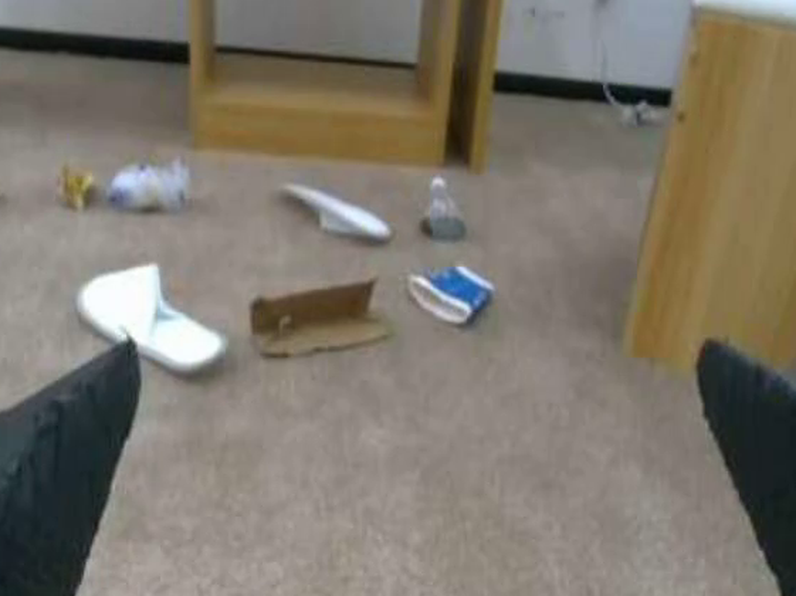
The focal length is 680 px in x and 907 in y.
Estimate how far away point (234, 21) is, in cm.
205.9
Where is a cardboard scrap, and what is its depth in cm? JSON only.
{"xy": [305, 321], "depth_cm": 102.3}
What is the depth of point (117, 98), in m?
1.776
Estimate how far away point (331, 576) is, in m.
0.703
